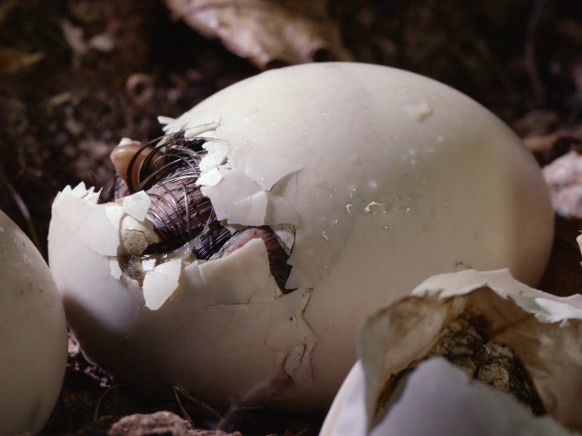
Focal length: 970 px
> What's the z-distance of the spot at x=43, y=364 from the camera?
about 16.9 centimetres
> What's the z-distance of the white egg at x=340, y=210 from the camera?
about 17.3 centimetres
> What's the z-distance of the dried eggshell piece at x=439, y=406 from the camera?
about 13.9 centimetres
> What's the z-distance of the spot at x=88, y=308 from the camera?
about 18.2 centimetres
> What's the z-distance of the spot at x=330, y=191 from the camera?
about 17.4 centimetres
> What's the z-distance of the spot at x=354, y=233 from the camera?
about 17.3 centimetres
